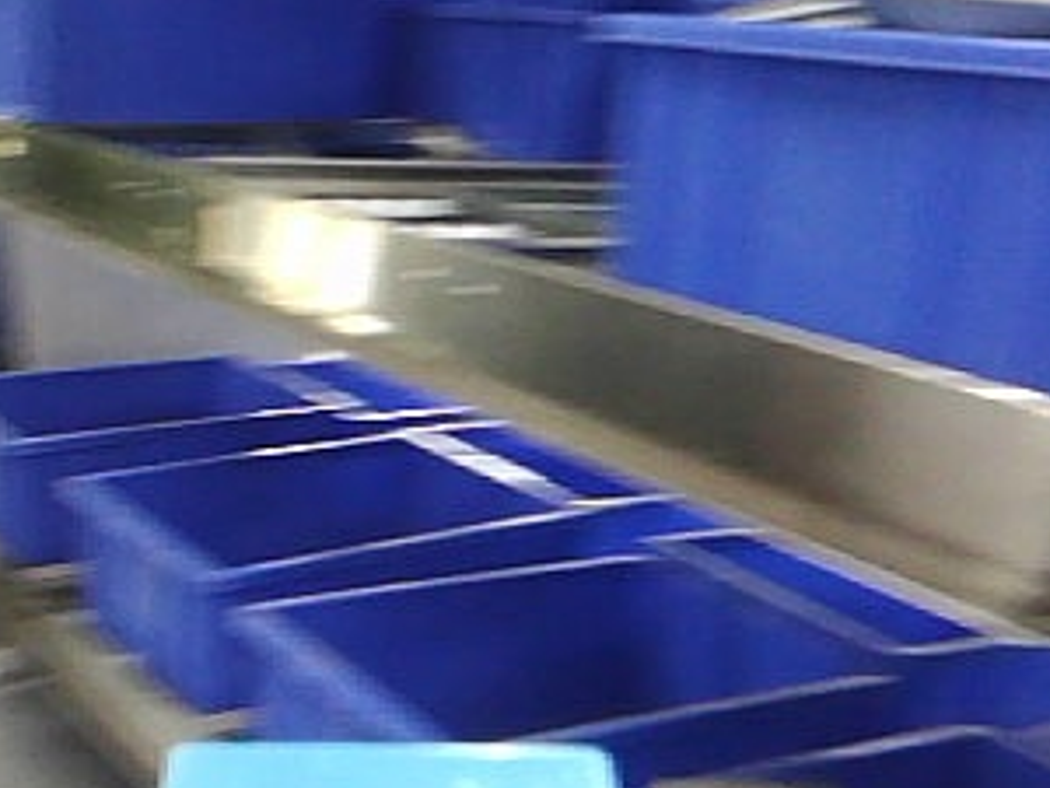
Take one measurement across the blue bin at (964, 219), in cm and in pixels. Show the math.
Actual size ~ 15.2 cm
Endpoints: (955, 366), (975, 41)
Size in pixels = sqrt((975 - 955)**2 + (366 - 41)**2) = 326 px
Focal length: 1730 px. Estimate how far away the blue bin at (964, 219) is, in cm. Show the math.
Depth = focal length * actual size / size in pixels = 1730 * 15.2 / 326 = 80.7 cm
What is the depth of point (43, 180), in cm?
165.5
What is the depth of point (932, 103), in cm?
81.4
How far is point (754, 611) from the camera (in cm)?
160.0
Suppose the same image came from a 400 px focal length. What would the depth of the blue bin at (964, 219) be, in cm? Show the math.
Depth = focal length * actual size / size in pixels = 400 * 15.2 / 326 = 18.7 cm
